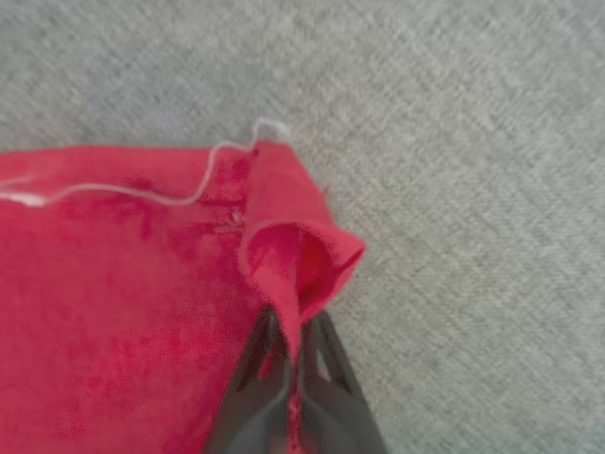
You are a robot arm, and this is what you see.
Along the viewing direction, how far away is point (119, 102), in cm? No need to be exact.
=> 9 cm
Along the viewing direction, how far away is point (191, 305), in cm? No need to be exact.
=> 9 cm
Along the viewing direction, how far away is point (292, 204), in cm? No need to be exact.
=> 8 cm
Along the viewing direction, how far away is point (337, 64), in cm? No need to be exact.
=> 9 cm
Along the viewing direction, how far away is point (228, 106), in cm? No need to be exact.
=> 9 cm
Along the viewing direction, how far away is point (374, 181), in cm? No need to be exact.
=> 10 cm
